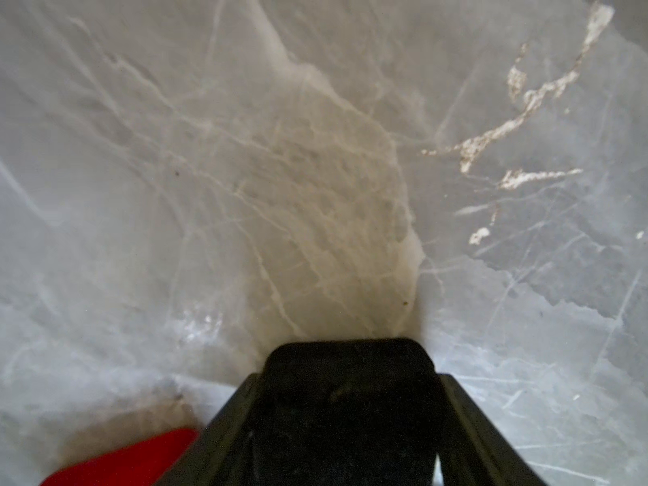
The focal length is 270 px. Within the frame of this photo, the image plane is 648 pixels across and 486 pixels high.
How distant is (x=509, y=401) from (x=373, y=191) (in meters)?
0.109

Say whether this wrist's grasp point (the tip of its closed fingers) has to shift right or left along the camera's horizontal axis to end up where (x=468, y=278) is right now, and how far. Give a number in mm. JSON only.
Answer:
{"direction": "right", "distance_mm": 45}

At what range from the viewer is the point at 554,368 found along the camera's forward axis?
0.112 meters

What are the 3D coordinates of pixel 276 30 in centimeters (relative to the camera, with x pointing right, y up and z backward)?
(-1.2, 5.2, -7.1)

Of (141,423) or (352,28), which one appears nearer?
(352,28)

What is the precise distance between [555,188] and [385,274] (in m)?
0.066

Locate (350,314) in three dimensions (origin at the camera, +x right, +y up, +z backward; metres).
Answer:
(0.010, -0.024, -0.097)

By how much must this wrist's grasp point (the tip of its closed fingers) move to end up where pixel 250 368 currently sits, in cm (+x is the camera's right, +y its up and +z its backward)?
(-3.4, 0.6, -0.5)

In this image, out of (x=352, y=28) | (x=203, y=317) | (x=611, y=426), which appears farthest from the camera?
(x=611, y=426)

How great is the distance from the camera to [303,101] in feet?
0.251

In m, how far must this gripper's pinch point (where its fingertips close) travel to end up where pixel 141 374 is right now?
0.070

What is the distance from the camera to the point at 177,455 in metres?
0.096

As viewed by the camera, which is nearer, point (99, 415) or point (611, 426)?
point (99, 415)

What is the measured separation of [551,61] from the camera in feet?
0.251

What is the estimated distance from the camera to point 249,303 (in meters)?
0.093

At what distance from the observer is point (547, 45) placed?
7.5cm

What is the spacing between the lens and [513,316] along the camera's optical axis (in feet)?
0.337

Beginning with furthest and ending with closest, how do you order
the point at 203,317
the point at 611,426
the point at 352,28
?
1. the point at 611,426
2. the point at 203,317
3. the point at 352,28

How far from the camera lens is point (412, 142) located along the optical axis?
8.1 centimetres

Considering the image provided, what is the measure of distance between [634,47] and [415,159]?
0.077 meters

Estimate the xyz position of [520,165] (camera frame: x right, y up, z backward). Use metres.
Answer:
(0.066, 0.024, -0.085)

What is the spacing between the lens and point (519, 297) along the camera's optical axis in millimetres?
100

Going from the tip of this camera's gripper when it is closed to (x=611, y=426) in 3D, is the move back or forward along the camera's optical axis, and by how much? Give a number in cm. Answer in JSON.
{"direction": "forward", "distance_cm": 3.0}

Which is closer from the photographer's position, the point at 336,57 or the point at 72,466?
the point at 336,57

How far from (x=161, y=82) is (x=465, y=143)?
0.088 m

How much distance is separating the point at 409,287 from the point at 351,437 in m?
0.047

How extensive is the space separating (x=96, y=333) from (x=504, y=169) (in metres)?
0.141
